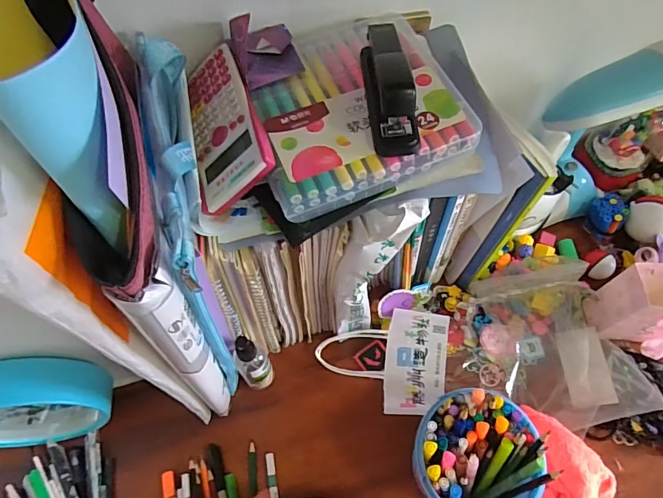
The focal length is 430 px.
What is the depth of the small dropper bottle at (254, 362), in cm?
52.4
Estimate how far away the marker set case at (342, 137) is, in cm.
40.1
